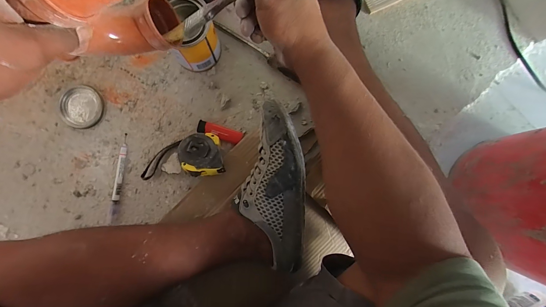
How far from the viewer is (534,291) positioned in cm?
50.0

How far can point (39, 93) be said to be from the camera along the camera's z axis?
1.503 feet

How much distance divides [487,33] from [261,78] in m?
0.424

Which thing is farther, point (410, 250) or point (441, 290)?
point (410, 250)

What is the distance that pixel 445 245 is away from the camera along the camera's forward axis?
0.217 meters

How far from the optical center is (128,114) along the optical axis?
1.529ft

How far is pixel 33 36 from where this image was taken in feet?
0.644

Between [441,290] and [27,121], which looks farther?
[27,121]

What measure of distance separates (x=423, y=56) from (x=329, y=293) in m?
0.441

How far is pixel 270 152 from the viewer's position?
377 mm

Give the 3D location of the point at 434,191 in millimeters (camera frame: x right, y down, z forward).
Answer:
(140, 33, 230)

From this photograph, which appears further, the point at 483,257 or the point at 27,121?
the point at 27,121

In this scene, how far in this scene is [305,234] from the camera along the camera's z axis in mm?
474

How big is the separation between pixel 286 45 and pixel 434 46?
1.225 ft

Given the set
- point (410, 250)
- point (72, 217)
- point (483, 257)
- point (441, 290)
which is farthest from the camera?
point (72, 217)

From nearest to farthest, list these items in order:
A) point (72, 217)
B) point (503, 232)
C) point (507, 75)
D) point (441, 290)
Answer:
point (441, 290) → point (503, 232) → point (72, 217) → point (507, 75)

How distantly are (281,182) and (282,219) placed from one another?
2.27 inches

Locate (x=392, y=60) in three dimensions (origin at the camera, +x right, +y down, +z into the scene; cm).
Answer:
(22.1, -17.3, 48.9)

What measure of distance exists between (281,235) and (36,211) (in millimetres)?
430

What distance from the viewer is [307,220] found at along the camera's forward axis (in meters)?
0.472

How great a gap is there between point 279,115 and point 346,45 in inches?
6.28

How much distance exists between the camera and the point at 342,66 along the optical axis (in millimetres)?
248

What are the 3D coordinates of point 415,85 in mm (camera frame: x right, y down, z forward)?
(263, -126, 490)
